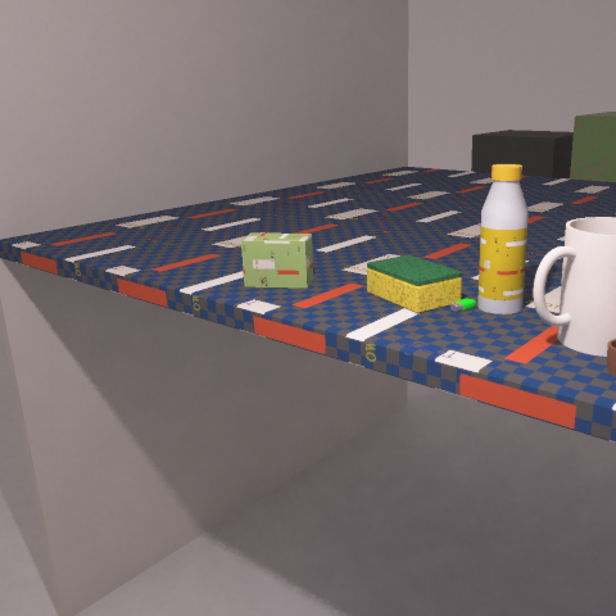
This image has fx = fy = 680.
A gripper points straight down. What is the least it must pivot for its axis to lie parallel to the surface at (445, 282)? 3°.
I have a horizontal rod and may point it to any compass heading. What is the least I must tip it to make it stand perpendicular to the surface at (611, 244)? 0°.
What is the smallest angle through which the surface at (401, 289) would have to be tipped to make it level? 89°.
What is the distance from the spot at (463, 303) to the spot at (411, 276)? 6cm.
